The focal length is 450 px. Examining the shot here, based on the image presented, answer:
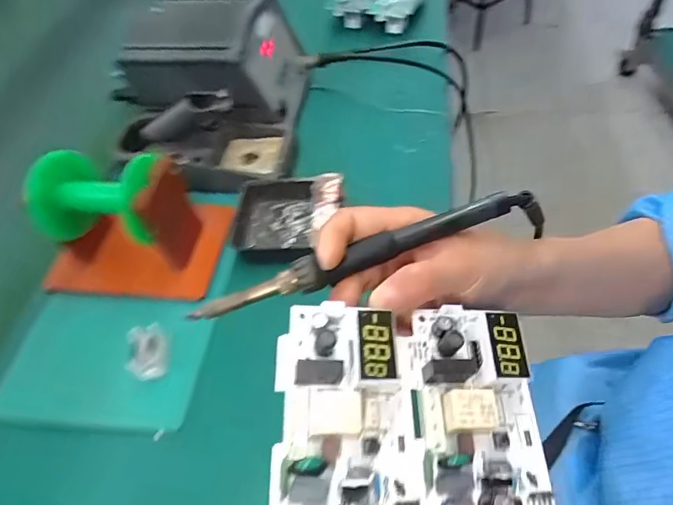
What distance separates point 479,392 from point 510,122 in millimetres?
1414

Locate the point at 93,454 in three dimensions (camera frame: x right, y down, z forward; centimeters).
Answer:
(-16.2, 13.5, 31.6)

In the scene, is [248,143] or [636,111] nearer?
[248,143]

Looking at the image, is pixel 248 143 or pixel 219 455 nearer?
pixel 219 455

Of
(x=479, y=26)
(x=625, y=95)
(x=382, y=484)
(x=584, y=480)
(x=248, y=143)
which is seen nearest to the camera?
(x=382, y=484)

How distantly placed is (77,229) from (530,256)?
335mm

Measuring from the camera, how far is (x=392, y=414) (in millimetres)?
200

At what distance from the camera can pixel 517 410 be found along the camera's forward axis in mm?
205

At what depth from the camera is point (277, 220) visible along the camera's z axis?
0.425m

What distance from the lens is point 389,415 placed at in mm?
199

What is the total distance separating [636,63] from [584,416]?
1603 millimetres

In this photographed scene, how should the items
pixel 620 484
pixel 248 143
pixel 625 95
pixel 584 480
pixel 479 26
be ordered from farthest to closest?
pixel 479 26, pixel 625 95, pixel 248 143, pixel 584 480, pixel 620 484

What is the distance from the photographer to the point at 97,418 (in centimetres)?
33.4

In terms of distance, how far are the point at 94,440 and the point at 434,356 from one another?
0.818ft

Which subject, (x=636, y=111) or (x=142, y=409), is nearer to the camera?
(x=142, y=409)

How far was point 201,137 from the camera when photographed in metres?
0.461

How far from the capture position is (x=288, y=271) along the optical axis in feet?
0.789

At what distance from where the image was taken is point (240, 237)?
0.402 m

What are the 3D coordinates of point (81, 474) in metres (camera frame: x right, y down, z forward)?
(-0.165, 0.145, 0.309)

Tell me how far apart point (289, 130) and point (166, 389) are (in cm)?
26.2

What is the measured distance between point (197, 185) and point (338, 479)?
33.5cm

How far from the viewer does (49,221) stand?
360 mm

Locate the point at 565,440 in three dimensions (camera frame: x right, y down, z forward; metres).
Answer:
(0.207, 0.169, 0.385)
